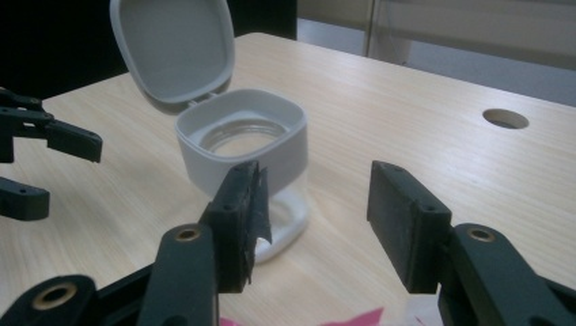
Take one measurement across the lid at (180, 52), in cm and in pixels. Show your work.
Physical size ≈ 7.7 cm
Edge pixels: (121, 52), (232, 52)
Size in pixels = 232 - 121 = 111 px
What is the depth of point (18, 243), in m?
0.24
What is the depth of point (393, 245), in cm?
8.6
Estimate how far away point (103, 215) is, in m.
0.26
